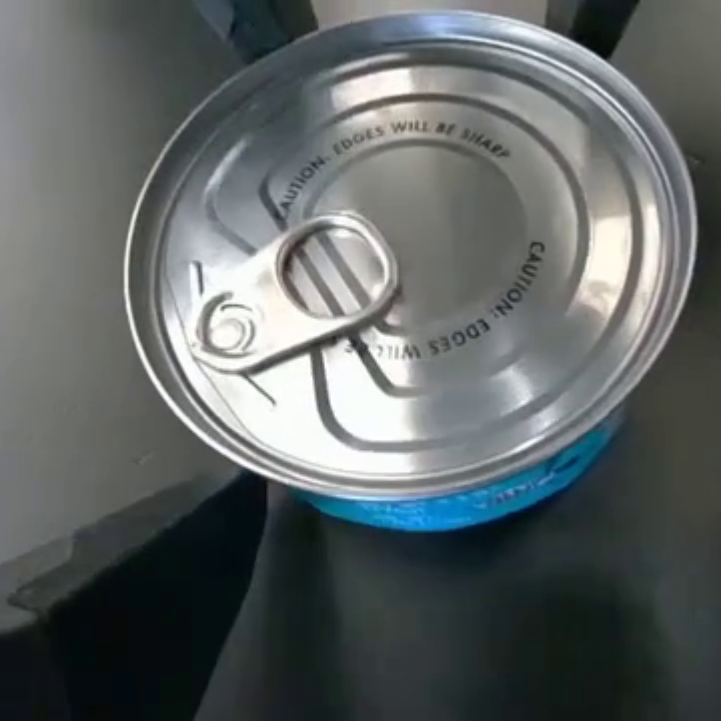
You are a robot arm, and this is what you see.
Q1. Under 95 millimetres from my fingertips to the silver lid at <407, 253>? Answer yes or no.
A1. yes

